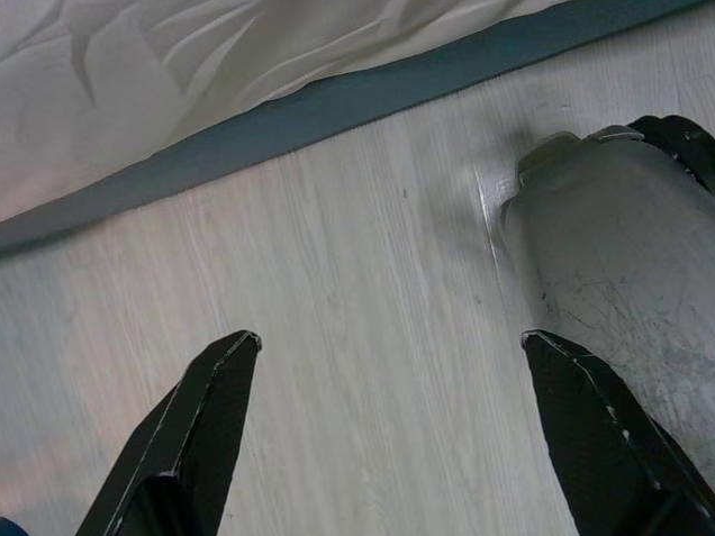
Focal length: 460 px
Point (37,153) and point (352,163): which is further from the camera?
point (352,163)
The floor at (369,270) and point (136,436): which is further from the camera?
the floor at (369,270)
Point (441,192) and point (78,98): which is further from the camera?
point (441,192)
Point (319,280) and point (464,17): which is further from the camera?
point (319,280)
